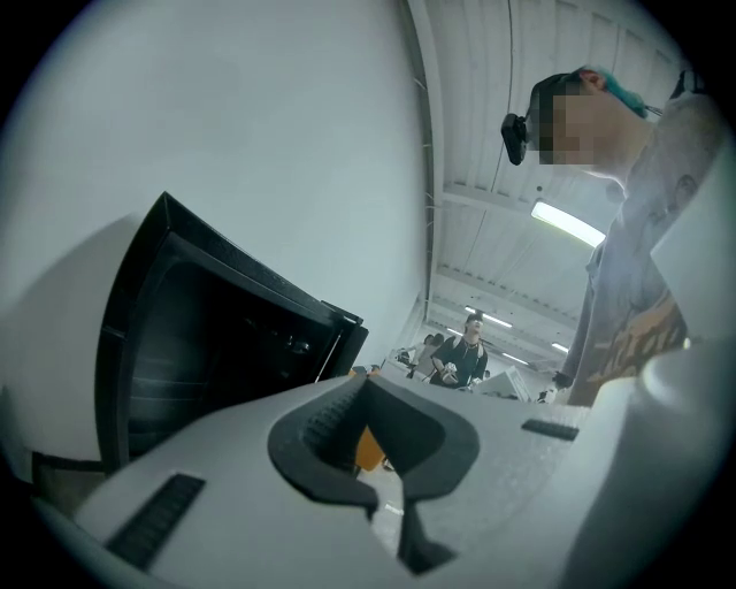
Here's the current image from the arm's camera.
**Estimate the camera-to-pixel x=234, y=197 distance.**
Roughly 0.36 metres.

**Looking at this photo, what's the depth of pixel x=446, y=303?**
Roughly 4.33 metres.

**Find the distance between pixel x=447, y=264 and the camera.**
3.06 metres or so.

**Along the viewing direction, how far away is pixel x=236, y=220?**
0.40 metres.

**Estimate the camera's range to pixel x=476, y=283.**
About 2.92 metres.

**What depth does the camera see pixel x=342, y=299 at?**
Around 1.06 metres.

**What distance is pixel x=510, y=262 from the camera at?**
2.13 metres or so.

